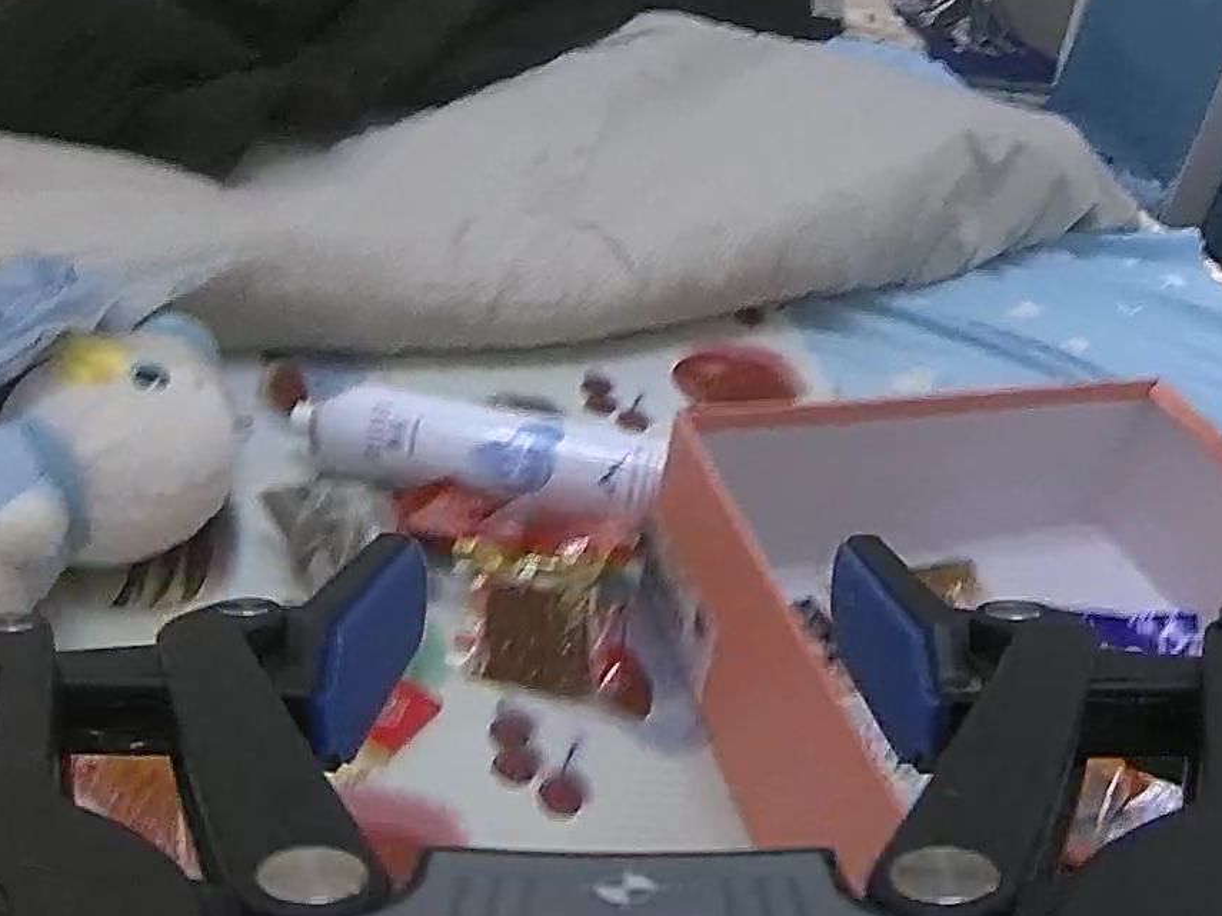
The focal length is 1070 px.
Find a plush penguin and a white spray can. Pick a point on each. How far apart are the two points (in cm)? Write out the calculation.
Plush penguin: at (35, 470), depth ~ 43.7 cm
White spray can: at (478, 449), depth ~ 57.4 cm
Difference across the image ~ 19.3 cm
Depth difference = 57.4 - 43.7 = 13.7 cm
Distance = sqrt(difference across the image**2 + depth difference**2) = sqrt(19.3**2 + 13.7**2) = 23.7 cm
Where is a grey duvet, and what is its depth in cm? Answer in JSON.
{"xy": [492, 185], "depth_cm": 78.5}
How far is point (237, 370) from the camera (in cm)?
66.9
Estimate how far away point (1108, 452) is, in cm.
64.1
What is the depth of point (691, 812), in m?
0.447
